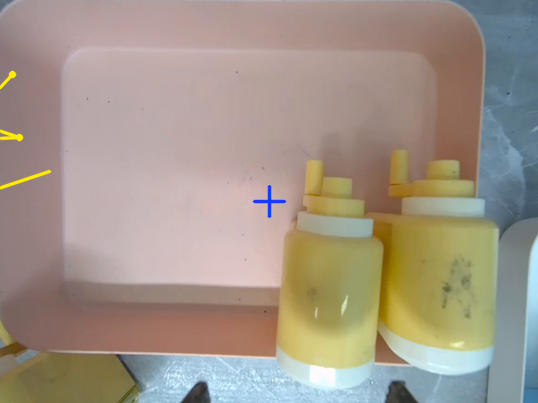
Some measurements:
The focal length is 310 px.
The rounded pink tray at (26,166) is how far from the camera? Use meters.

0.193 m.

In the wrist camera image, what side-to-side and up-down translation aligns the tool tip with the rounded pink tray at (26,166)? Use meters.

0.170 m left; 0.030 m up.

